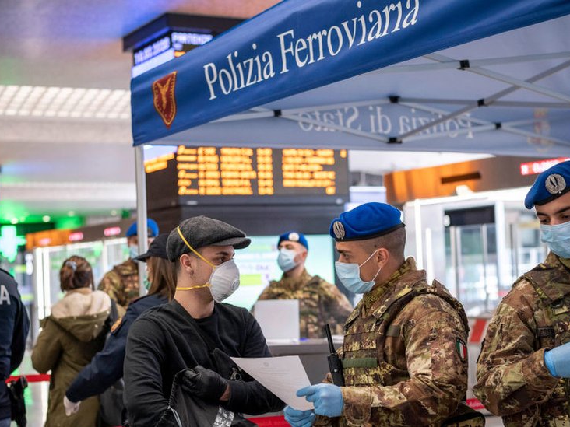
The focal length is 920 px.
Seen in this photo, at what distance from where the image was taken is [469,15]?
254cm

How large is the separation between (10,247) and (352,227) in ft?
76.2

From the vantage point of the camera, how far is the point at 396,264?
2.67 meters

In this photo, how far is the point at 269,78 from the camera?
3.52 meters

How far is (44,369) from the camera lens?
16.7 feet

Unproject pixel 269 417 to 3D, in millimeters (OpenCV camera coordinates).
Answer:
(-82, 1045, 4711)

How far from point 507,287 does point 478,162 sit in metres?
1.68

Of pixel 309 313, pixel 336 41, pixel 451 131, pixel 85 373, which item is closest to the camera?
pixel 336 41

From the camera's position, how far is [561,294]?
254 cm

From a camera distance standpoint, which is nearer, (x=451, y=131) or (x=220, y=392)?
(x=220, y=392)

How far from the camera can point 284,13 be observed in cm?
340

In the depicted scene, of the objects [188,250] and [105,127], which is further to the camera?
[105,127]

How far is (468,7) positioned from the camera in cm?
254

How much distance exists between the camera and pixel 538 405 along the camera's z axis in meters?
2.56

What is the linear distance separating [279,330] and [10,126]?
8056mm

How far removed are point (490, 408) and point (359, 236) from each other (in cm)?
60

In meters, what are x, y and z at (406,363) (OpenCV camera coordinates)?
(0.33, 0.41, 2.51)

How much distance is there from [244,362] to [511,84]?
2454mm

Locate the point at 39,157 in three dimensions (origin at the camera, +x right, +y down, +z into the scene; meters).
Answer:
(-3.93, -0.90, 14.70)

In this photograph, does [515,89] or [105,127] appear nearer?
[515,89]

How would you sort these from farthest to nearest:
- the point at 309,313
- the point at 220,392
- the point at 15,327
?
the point at 309,313
the point at 15,327
the point at 220,392

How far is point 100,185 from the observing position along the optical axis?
68.7ft

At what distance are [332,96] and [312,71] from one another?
1.73m
